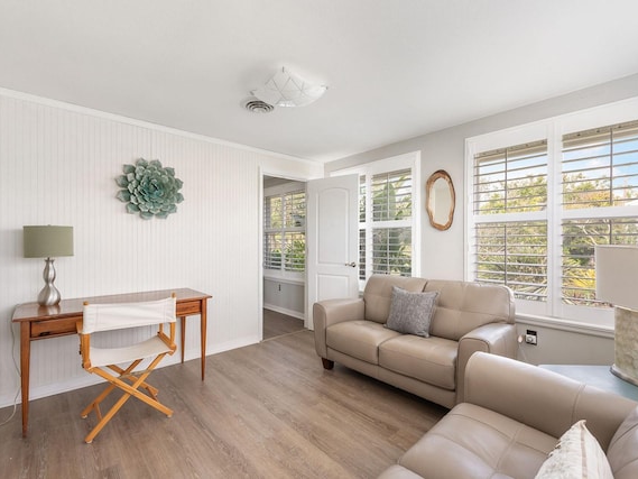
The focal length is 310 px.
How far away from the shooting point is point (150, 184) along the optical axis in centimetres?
293

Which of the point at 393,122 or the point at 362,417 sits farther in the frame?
the point at 393,122

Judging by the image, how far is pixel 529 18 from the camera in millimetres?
1665

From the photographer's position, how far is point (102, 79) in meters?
2.19

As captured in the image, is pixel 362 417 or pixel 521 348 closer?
pixel 362 417

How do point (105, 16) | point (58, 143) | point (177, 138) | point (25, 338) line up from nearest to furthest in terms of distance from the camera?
1. point (105, 16)
2. point (25, 338)
3. point (58, 143)
4. point (177, 138)

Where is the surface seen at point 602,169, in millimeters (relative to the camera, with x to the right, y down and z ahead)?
(2080, -511, 2369)

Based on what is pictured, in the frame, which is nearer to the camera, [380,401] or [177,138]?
[380,401]

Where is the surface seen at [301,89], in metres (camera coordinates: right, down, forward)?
(-0.13, -1.03, 2.15)

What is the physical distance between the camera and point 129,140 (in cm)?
289

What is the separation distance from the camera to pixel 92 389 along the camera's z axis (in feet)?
8.47

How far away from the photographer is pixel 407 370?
91.5 inches

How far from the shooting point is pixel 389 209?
12.3ft

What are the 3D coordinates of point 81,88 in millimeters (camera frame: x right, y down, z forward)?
(-1793, -1141, 2308)

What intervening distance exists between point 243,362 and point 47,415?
154 cm

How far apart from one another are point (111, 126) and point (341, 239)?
2.68 m

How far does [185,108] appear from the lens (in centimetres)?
270

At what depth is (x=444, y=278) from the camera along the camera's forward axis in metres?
3.23

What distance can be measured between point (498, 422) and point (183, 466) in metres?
1.64

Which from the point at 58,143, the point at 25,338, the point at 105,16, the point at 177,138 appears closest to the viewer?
the point at 105,16

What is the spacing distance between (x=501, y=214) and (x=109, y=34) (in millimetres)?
3168

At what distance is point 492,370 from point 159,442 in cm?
197

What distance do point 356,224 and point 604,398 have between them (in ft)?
9.15
